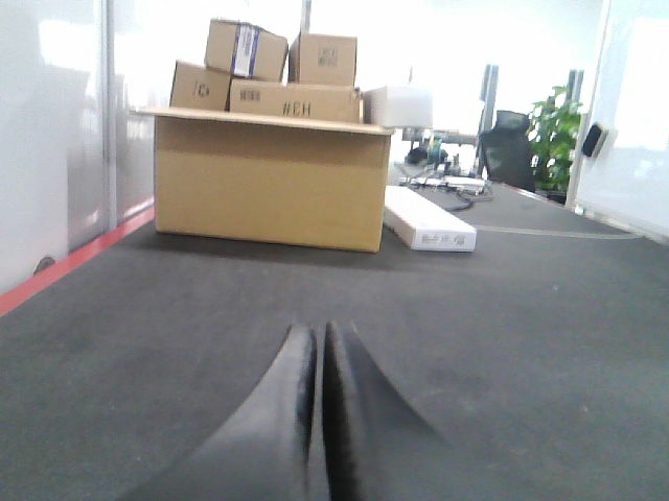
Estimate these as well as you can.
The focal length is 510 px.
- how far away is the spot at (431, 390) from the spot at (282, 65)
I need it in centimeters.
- ~71.7 centimeters
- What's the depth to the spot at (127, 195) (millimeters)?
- ~1143 millimeters
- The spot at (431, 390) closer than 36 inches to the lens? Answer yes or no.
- yes
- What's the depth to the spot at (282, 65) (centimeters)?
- ~101.5 centimeters
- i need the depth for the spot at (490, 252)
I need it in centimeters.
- ~110.3 centimeters
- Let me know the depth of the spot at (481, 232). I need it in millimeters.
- ~1292 millimeters
